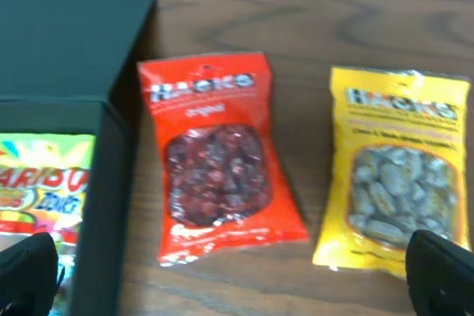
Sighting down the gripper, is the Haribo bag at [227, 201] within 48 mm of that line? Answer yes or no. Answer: No
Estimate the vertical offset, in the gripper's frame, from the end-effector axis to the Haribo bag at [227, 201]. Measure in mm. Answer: Down 90 mm
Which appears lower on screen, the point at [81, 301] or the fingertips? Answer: The point at [81, 301]
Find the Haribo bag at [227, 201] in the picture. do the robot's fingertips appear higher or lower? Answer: Lower
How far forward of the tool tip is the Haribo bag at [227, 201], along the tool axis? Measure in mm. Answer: 151 mm
